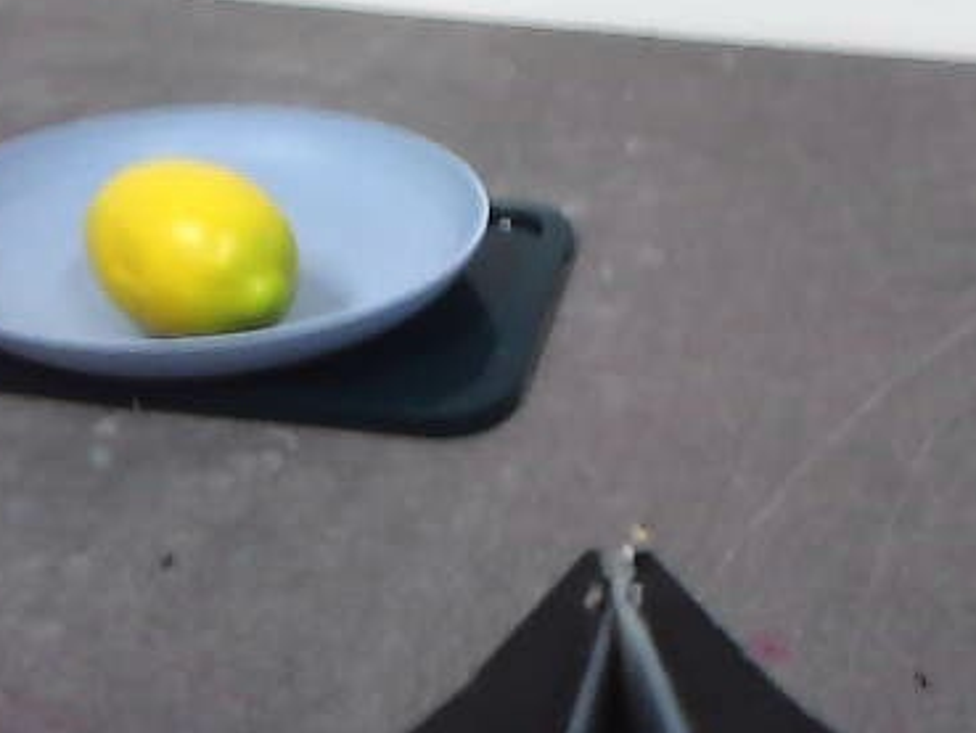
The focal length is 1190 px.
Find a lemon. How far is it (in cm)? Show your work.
Position in the image: (191, 247)
Opposite edges: (191, 160), (191, 334)
Size in pixels = 334 − 160 = 174 px
Physical size ≈ 5.8 cm
Depth = focal length × physical size ÷ size in pixels = 1190 × 5.8 ÷ 174 = 39.7 cm
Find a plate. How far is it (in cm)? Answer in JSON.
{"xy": [387, 210], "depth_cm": 47.5}
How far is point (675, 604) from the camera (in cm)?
11.4
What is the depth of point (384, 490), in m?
0.351
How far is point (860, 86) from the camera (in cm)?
68.5
